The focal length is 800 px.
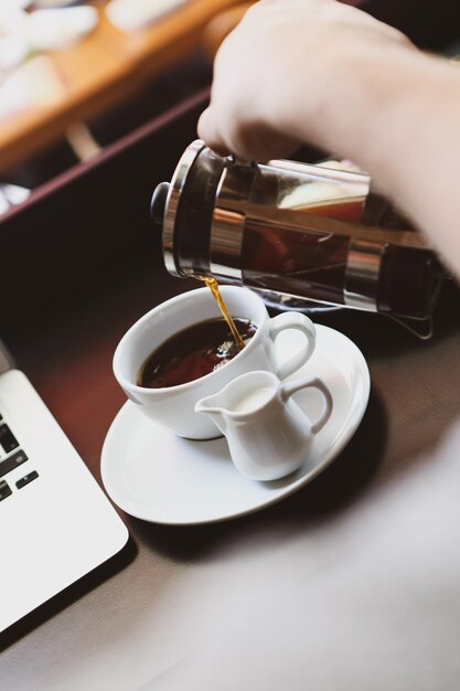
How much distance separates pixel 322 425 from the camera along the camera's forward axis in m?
0.64

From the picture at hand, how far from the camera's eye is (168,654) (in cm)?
59

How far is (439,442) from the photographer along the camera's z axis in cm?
64

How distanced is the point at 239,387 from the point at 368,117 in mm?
273

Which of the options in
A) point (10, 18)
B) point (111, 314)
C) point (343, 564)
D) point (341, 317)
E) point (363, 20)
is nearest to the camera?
point (363, 20)

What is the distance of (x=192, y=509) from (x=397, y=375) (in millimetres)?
215

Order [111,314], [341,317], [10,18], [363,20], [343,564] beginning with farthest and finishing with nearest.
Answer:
[10,18], [111,314], [341,317], [343,564], [363,20]

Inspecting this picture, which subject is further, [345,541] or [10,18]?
[10,18]

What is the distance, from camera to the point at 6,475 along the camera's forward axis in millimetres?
772

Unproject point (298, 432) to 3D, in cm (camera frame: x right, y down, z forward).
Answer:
(5, 7, 62)

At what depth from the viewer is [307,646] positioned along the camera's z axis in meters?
0.55

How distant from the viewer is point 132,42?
148 centimetres

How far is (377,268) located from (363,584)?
23cm

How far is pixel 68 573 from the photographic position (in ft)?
2.17

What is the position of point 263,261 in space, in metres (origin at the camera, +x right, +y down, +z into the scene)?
(0.02, -0.06, 0.57)

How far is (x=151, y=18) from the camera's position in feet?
4.77

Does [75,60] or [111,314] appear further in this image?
[75,60]

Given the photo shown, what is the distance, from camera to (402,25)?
1080mm

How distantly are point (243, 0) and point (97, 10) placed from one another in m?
0.30

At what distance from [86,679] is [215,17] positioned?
117 centimetres

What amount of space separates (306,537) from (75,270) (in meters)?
0.54

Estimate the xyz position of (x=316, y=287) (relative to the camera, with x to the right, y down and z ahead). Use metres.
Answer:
(0.06, -0.04, 0.56)
